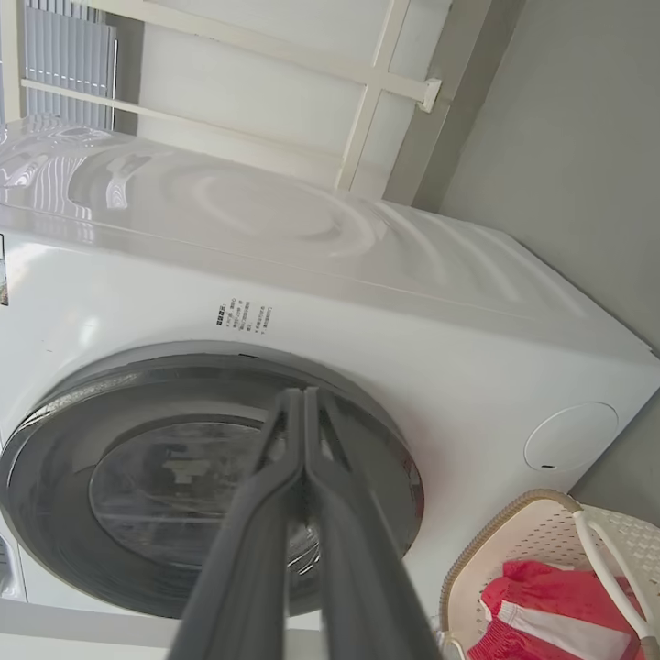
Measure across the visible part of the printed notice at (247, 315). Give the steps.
Actual span: about 4.7 cm
Edge pixels: (218, 309), (269, 321)
Span in pixels = sqrt((269 - 218)^2 + (321 - 309)^2) = 52 px
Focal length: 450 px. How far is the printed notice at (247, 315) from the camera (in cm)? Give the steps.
Depth = focal length * actual span / span in pixels = 450 * 4.7 / 52 = 40.7 cm
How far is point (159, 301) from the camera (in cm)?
39.3
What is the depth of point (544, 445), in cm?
49.7
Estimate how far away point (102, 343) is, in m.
0.415
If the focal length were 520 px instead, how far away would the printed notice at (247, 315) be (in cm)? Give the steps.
Depth = focal length * actual span / span in pixels = 520 * 4.7 / 52 = 47.0 cm
